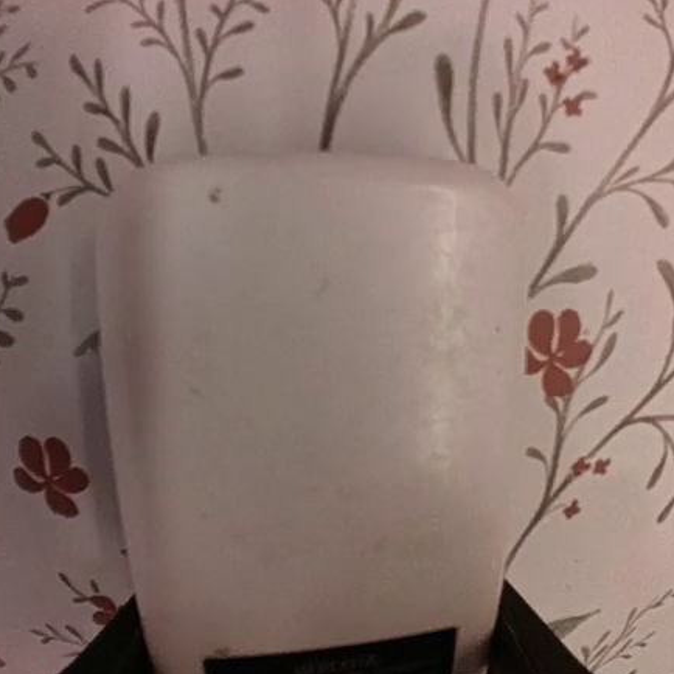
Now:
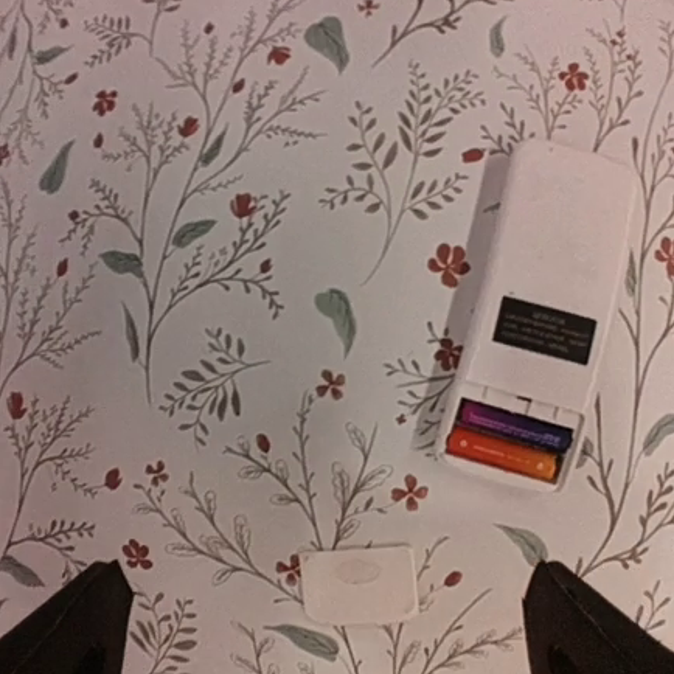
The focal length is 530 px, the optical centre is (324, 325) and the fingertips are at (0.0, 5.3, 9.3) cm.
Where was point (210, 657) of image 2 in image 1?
out of view
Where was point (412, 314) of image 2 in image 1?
[30, 562]
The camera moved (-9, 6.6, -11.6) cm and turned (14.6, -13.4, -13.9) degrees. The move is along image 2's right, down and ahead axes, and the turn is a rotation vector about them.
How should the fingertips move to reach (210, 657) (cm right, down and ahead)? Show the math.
In image 1: out of view, so can't triangulate
Depth by eye: about 21.9 cm
Right of the camera: about -5.5 cm
Down from the camera: about 16.1 cm
From the fingertips = (right, down, depth) - fingertips = (-5.5, 16.1, 21.9) - (0.0, 5.3, 9.3) = (-5.5, 10.8, 12.6) cm
Is that point where the fingertips would close? no
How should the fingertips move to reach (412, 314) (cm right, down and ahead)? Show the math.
In image 1: (30, 562)
Lens distortion: too large to triangulate
Depth by eye: about 21.0 cm
Right of the camera = (x - centre x) * depth / focal length = (412 - 324) * 21.0 / 530 = 3.5 cm
Down from the camera = (y - centre y) * depth / focal length = (314 - 325) * 21.0 / 530 = -0.4 cm
From the fingertips = (right, down, depth) - fingertips = (3.5, -0.4, 21.0) - (0.0, 5.3, 9.3) = (3.5, -5.7, 11.7) cm
Is that point where the fingertips would close? no
